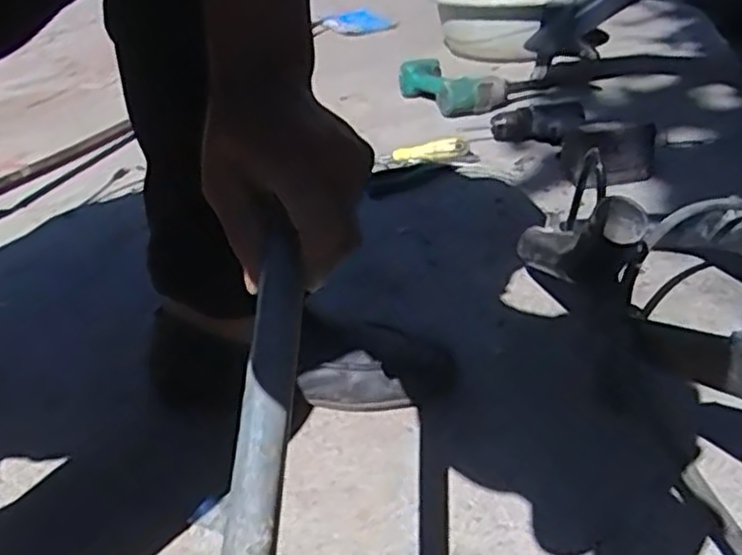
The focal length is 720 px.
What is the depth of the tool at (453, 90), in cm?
133.8
